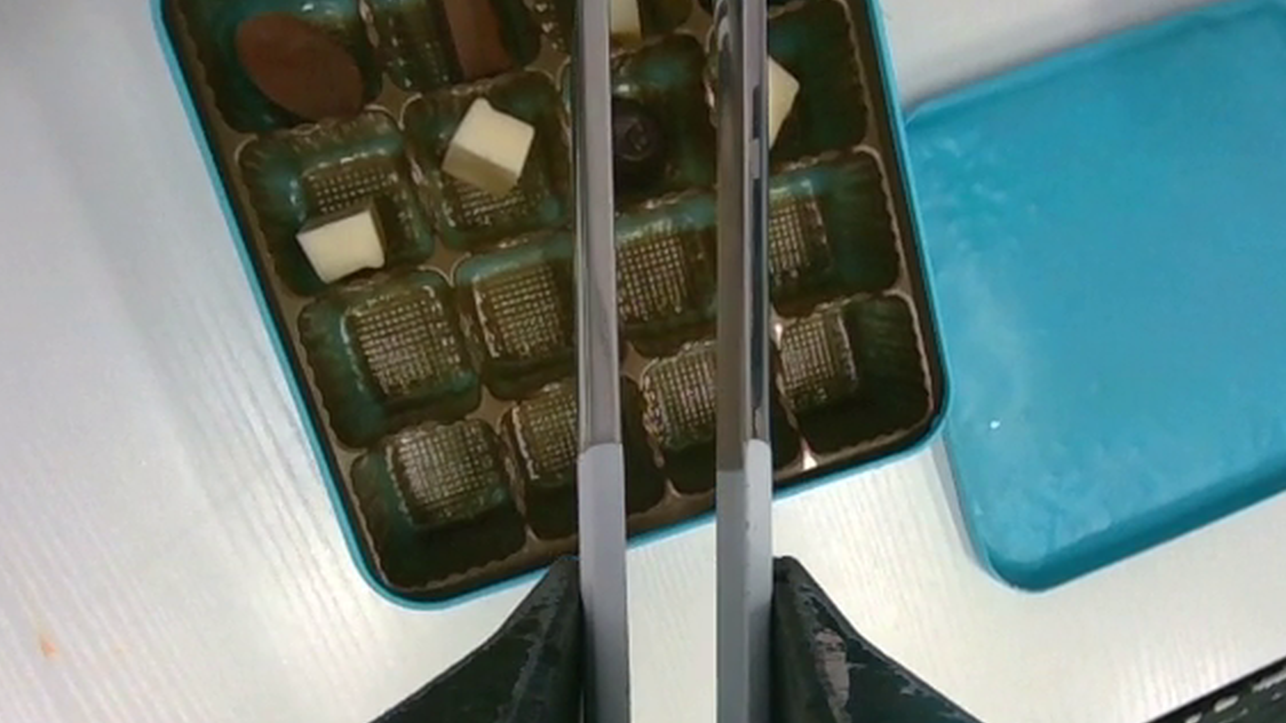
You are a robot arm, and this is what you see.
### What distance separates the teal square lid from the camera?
35.9 cm

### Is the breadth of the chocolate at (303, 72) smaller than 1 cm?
nope

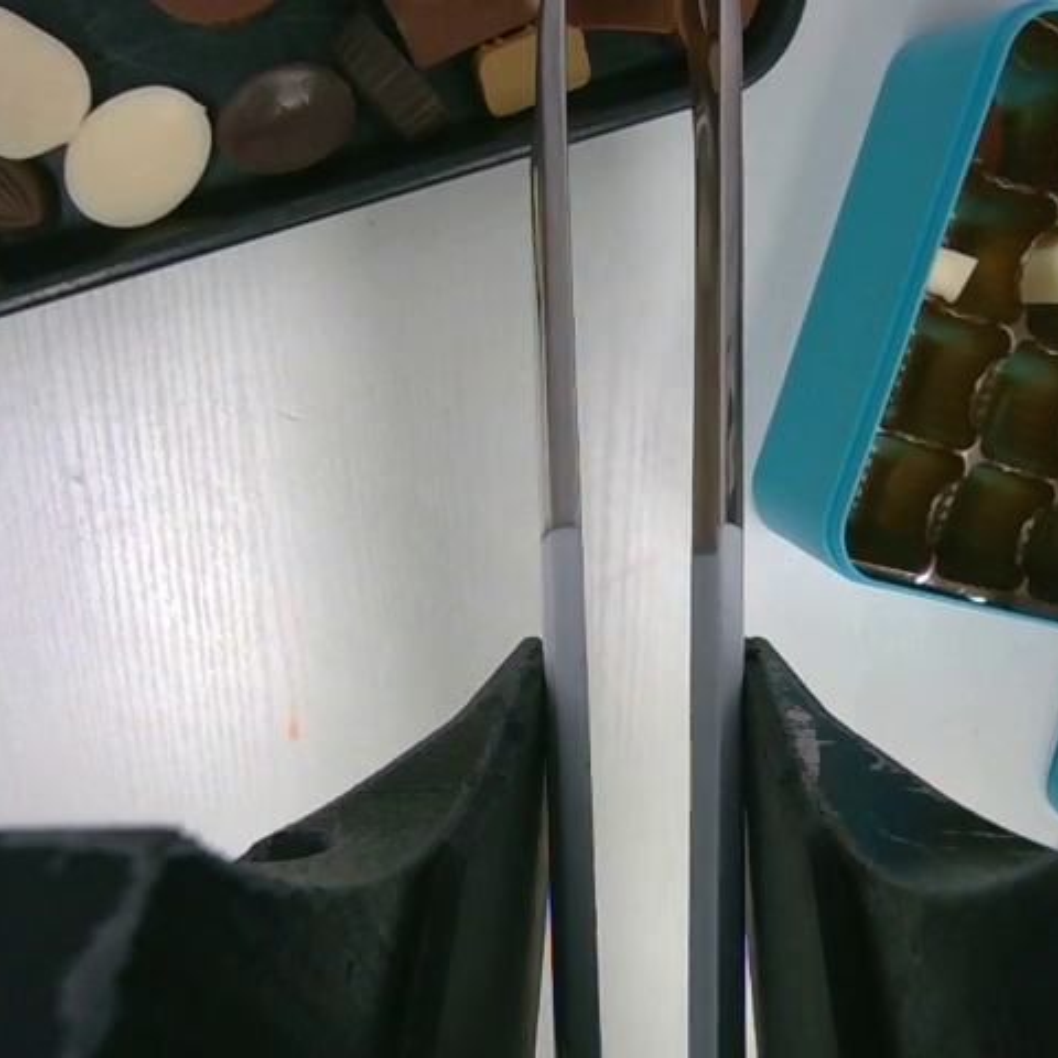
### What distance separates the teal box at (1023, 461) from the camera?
33.5 cm

